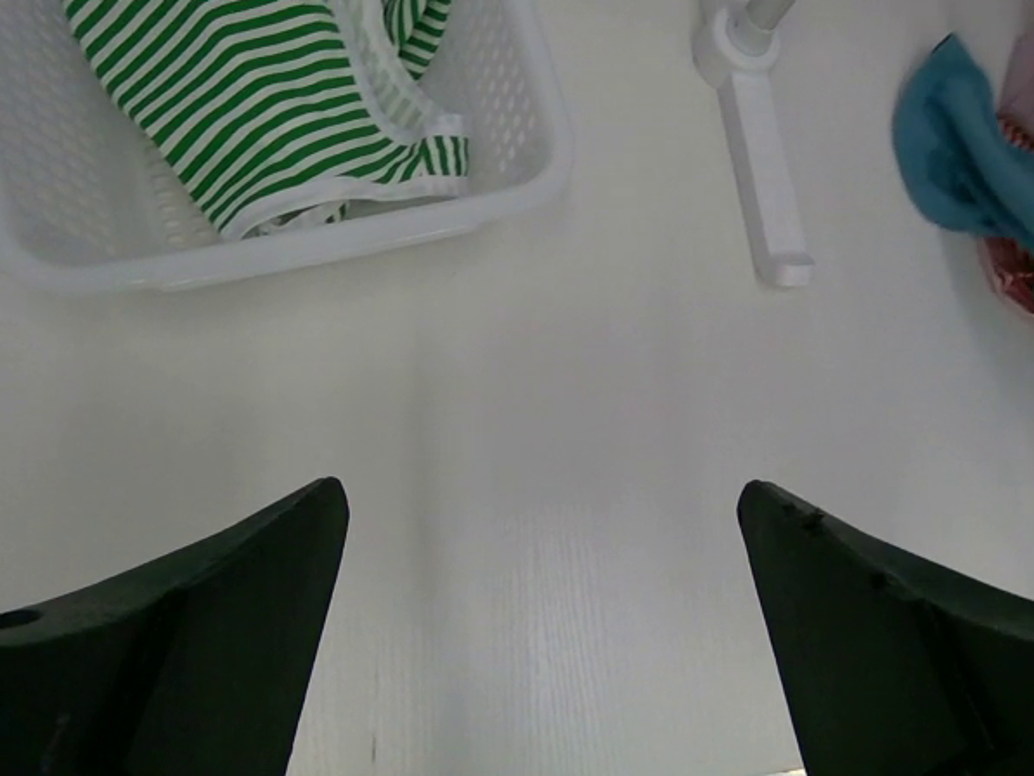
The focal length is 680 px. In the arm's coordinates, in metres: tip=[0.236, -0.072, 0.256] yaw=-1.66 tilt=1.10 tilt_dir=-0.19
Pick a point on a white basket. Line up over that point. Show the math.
White basket: pixel (97, 217)
Where the gripper would land: (461, 535)
Gap right in the image ≈ -0.197 m
Gap up in the image ≈ 0.154 m
Image right, in the arm's axes = (cos(yaw), sin(yaw)) = (cos(-1.66), sin(-1.66)) = (-0.089, -0.996)
Image up, in the arm's axes = (-sin(yaw), cos(yaw)) = (0.996, -0.089)
Move = gap right × image right + gap up × image up = -0.197 × (-0.089, -0.996) + 0.154 × (0.996, -0.089) = (0.171, 0.183) m
Goal = tip + move = (0.236, -0.072) + (0.171, 0.183) = (0.407, 0.111) m
Length of the move = √(0.171² + 0.183²) = 0.250 m
Lined up before the move (within 0.02 m)? 0.250 ≥ 0.02, so no
